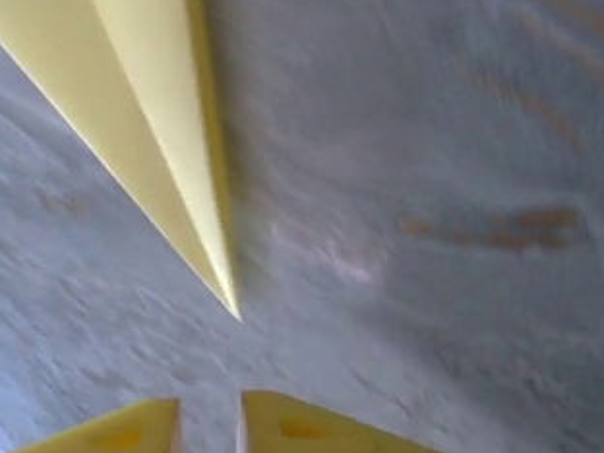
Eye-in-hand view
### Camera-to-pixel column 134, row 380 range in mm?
142 millimeters from the camera.

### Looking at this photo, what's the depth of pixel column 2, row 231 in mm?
About 153 millimeters from the camera.

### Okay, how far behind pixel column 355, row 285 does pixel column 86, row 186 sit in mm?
24 millimeters behind.

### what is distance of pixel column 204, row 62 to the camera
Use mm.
Pixel column 204, row 62 sits about 113 millimeters away.

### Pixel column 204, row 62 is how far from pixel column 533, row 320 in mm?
Close to 58 millimeters.

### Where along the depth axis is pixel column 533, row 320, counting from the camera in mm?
Roughly 100 millimeters from the viewpoint.

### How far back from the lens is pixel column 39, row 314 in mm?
Looks like 153 millimeters.

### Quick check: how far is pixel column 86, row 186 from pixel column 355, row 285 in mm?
My estimate is 55 millimeters.

